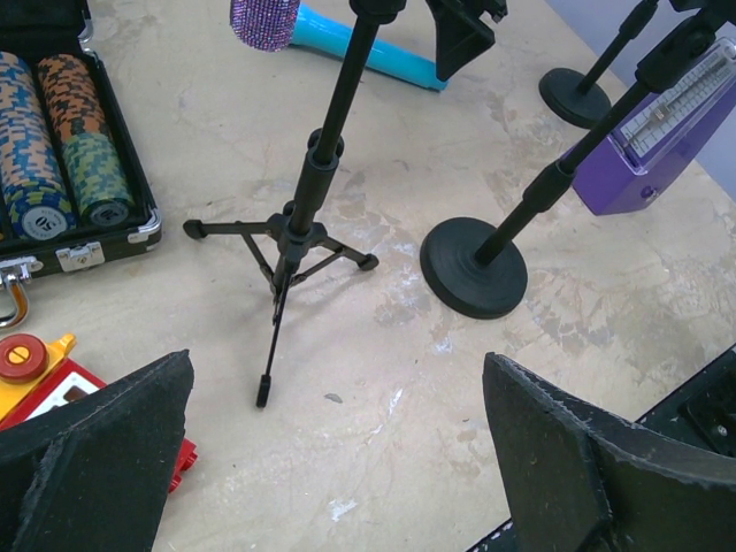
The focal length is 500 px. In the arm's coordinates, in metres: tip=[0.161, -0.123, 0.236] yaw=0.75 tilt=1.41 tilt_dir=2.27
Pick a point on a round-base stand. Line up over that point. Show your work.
Round-base stand: at (483, 290)
Where the gripper would land: (257, 489)
Offset right in the picture ≈ 0.187 m
Offset up in the picture ≈ 0.179 m
Picture right, in the arm's axes = (cos(yaw), sin(yaw)) = (cos(0.75), sin(0.75)) = (0.732, 0.682)
Picture up, in the arm's axes = (-sin(yaw), cos(yaw)) = (-0.682, 0.732)
Move = offset right × picture right + offset up × picture up = 0.187 × (0.732, 0.682) + 0.179 × (-0.682, 0.732) = (0.015, 0.259) m
New position = tip + move = (0.161, -0.123) + (0.015, 0.259) = (0.176, 0.136) m
Distance to move = √(0.015² + 0.259²) = 0.259 m
Already lined up (within 0.02 m)? 0.259 ≥ 0.02, so no
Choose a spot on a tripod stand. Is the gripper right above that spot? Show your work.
Tripod stand: at (290, 227)
Where the gripper would land: (257, 489)
Offset right in the picture ≈ -0.005 m (as if seen from straight overhead; perspective puts the point's pixel right of the landing spot)
Offset up in the picture ≈ 0.144 m
Picture right, in the arm's axes = (cos(yaw), sin(yaw)) = (cos(0.75), sin(0.75)) = (0.732, 0.682)
Picture up, in the arm's axes = (-sin(yaw), cos(yaw)) = (-0.682, 0.732)
Move = offset right × picture right + offset up × picture up = -0.005 × (0.732, 0.682) + 0.144 × (-0.682, 0.732) = (-0.102, 0.102) m
New position = tip + move = (0.161, -0.123) + (-0.102, 0.102) = (0.059, -0.021) m
Distance to move = √((-0.102)² + 0.102²) = 0.144 m
Lined up (within 0.02 m)? 0.144 ≥ 0.02, so no
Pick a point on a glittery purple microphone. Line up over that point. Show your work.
Glittery purple microphone: at (260, 29)
Where the gripper would land: (257, 489)
Offset right in the picture ≈ -0.042 m
Offset up in the picture ≈ 0.214 m
Picture right, in the arm's axes = (cos(yaw), sin(yaw)) = (cos(0.75), sin(0.75)) = (0.732, 0.682)
Picture up, in the arm's axes = (-sin(yaw), cos(yaw)) = (-0.682, 0.732)
Move = offset right × picture right + offset up × picture up = -0.042 × (0.732, 0.682) + 0.214 × (-0.682, 0.732) = (-0.177, 0.128) m
New position = tip + move = (0.161, -0.123) + (-0.177, 0.128) = (-0.016, 0.005) m
Distance to move = √((-0.177)² + 0.128²) = 0.218 m
Already lined up (within 0.02 m)? 0.218 ≥ 0.02, so no
